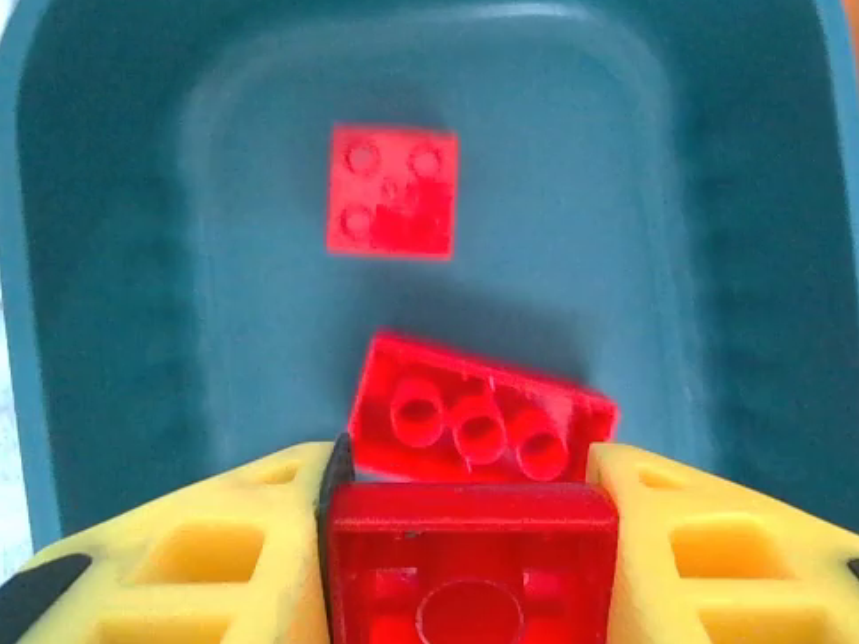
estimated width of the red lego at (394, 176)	0.03 metres
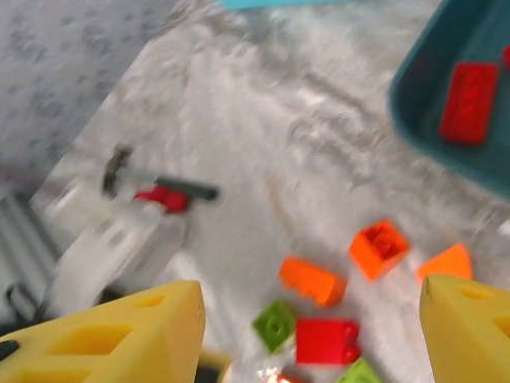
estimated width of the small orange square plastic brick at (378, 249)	0.04 metres
